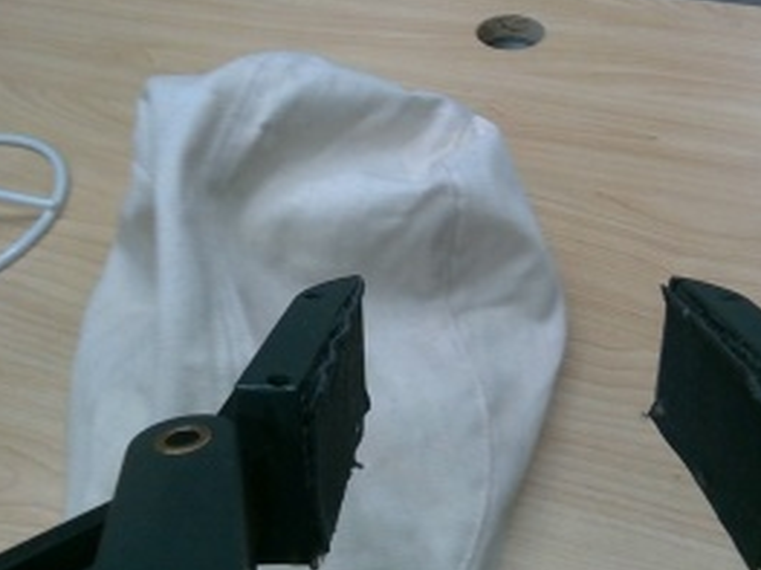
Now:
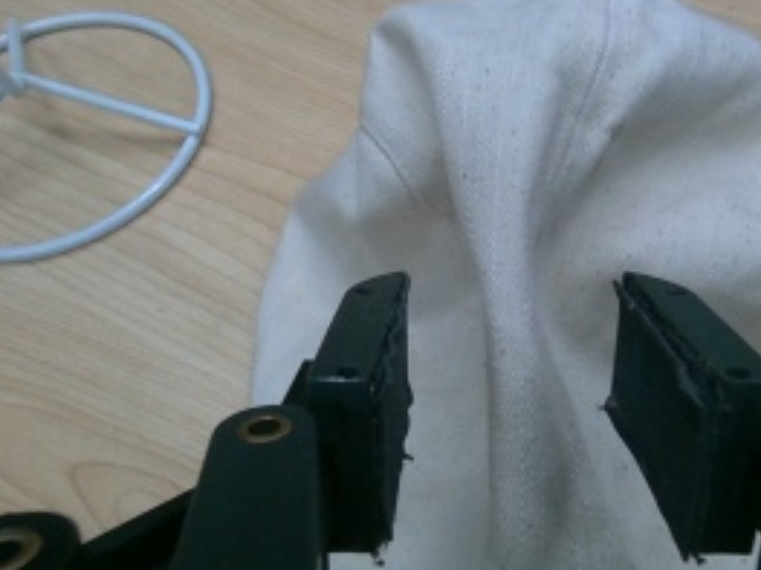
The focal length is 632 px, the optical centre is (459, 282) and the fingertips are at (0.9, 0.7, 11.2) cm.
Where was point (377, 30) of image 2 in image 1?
[140, 95]
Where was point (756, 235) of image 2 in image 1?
[373, 186]
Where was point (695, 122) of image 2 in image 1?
[345, 130]
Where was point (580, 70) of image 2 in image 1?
[235, 92]
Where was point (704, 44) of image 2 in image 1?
[334, 80]
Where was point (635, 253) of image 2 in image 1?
[296, 204]
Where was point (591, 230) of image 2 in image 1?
[270, 194]
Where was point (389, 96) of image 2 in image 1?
[141, 131]
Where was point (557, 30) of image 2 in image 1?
[222, 72]
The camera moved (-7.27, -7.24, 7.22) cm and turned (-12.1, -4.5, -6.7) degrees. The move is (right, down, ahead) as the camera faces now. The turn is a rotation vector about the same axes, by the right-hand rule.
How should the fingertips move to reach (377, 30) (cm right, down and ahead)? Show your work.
Match in image 1: (140, 95)
Lens distortion: small
Corrected for the turn = (140, 95) rotated by (12.1, 4.5, 6.7) degrees = (206, -89)
Parallax in x = 206 - 377 = -171 px
Pixels from centre = 206 - 459 = -253 px
Depth = (focal length × move right - pixels from centre × move ahead) / parallax = (632 × (-7.27) - (-253) × 7.22) / (-171) = (-4594.64 - (-1826.66)) / (-171) = -2767.98 / (-171) = 16.2 cm
Right of the camera = (x - centre x) × depth / focal length = (377 - 459) × 16.2 / 632 = -2.1 cm
Down from the camera = (y - centre y) × depth / focal length = (30 - 282) × 16.2 / 632 = -6.5 cm
Offset = (right, down, depth) - fingertips = (-2.1, -6.5, 16.2) - (0.9, 0.7, 11.2) = (-3.0, -7.2, 5.0) cm
Between the fingers? no
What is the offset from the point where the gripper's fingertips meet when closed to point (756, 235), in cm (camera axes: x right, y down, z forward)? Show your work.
Match in image 1: (373, 186)
Lens distortion: small
Corrected for the turn = (373, 186) rotated by (12.1, 4.5, 6.7) degrees = (440, 37)
Parallax in x = 440 - 756 = -316 px
Pixels from centre = 440 - 459 = -19 px
Depth = (focal length × move right - pixels from centre × move ahead) / parallax = (632 × (-7.27) - (-19) × 7.22) / (-316) = (-4594.64 - (-137.18)) / (-316) = -4457.46 / (-316) = 14.1 cm
Right of the camera = (x - centre x) × depth / focal length = (756 - 459) × 14.1 / 632 = 6.6 cm
Down from the camera = (y - centre y) × depth / focal length = (235 - 282) × 14.1 / 632 = -1.0 cm
Offset = (right, down, depth) - fingertips = (6.6, -1.0, 14.1) - (0.9, 0.7, 11.2) = (5.7, -1.7, 2.9) cm
Between the fingers? no
